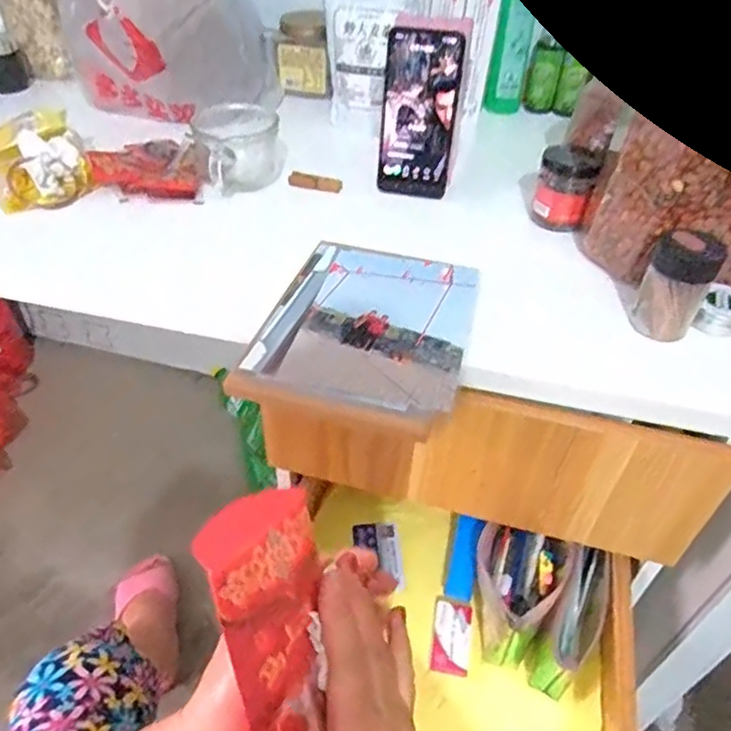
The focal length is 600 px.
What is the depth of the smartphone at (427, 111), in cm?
64.0
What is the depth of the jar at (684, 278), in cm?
50.2
